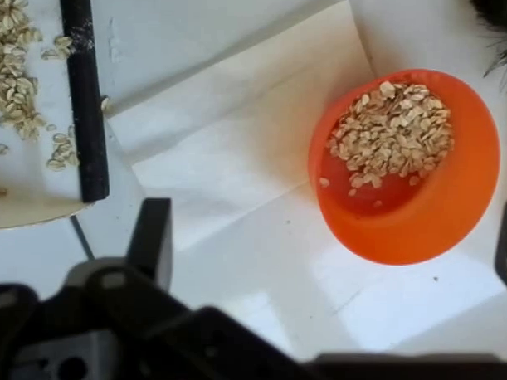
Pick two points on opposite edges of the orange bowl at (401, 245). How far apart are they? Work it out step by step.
Real span ~ 12.1 cm
Edge pixels: (375, 80), (439, 254)
Apparent span = sqrt((439 - 375)**2 + (254 - 80)**2) = 185 px
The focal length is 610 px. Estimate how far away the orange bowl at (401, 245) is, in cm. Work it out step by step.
Distance from the camera = focal length * real span / apparent span = 610 * 12.1 / 185 = 39.9 cm
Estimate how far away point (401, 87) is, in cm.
39.1
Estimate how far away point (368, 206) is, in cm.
42.0
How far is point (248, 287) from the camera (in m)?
0.411
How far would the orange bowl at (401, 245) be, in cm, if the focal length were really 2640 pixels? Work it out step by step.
Distance from the camera = focal length * real span / apparent span = 2640 * 12.1 / 185 = 172.7 cm
